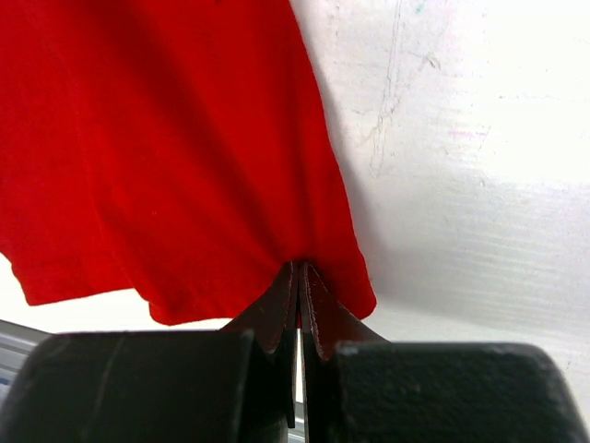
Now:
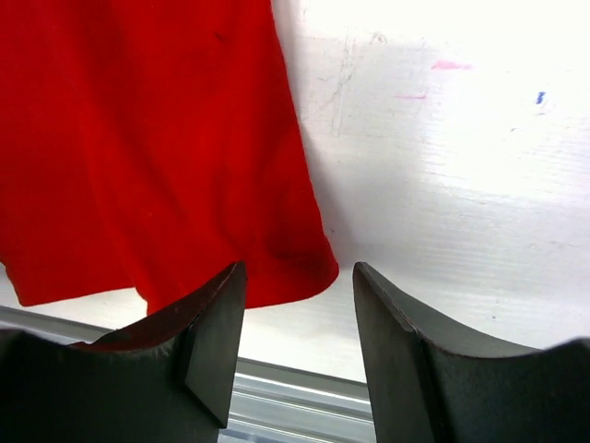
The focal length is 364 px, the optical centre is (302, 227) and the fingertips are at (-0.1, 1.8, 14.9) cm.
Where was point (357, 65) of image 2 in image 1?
[402, 96]
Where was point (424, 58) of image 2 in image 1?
[488, 87]
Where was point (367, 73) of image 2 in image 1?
[414, 105]
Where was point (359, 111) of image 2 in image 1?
[404, 148]
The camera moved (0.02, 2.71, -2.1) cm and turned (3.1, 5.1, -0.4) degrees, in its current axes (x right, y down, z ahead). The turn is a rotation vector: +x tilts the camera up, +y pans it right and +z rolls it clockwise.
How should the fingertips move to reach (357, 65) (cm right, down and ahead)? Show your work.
In image 1: (402, 96)
Lens distortion: small
Without the rotation = (402, 96) rotated by (-3.1, -5.1, 0.4) degrees = (367, 121)
Shift in y = 121 - 65 = 56 px
Pixels from centre = 121 - 227 = -106 px
Depth = (focal length × move down - pixels from centre × move ahead) / shift = (364 × 2.71 - (-106) × (-2.1)) / 56 = (986.44 - 222.6) / 56 = 763.84 / 56 = 13.6 cm
Right of the camera = (x - centre x) × depth / focal length = (357 - 302) × 13.6 / 364 = 2.1 cm
Down from the camera = (y - centre y) × depth / focal length = (65 - 227) × 13.6 / 364 = -6.1 cm
From the fingertips = (right, down, depth) - fingertips = (2.1, -6.1, 13.6) - (-0.1, 1.8, 14.9) = (2.2, -7.9, -1.3) cm
Would the fingertips close on that exact spot? no
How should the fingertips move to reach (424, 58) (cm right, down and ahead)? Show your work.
In image 1: (488, 87)
Lens distortion: small
Without the rotation = (488, 87) rotated by (-3.1, -5.1, 0.4) degrees = (447, 115)
Shift in y = 115 - 58 = 57 px
Pixels from centre = 115 - 227 = -112 px
Depth = (focal length × move down - pixels from centre × move ahead) / shift = (364 × 2.71 - (-112) × (-2.1)) / 57 = (986.44 - 235.2) / 57 = 751.24 / 57 = 13.2 cm
Right of the camera = (x - centre x) × depth / focal length = (424 - 302) × 13.2 / 364 = 4.4 cm
Down from the camera = (y - centre y) × depth / focal length = (58 - 227) × 13.2 / 364 = -6.1 cm
From the fingertips = (right, down, depth) - fingertips = (4.4, -6.1, 13.2) - (-0.1, 1.8, 14.9) = (4.5, -7.9, -1.7) cm
Would the fingertips close on that exact spot? no
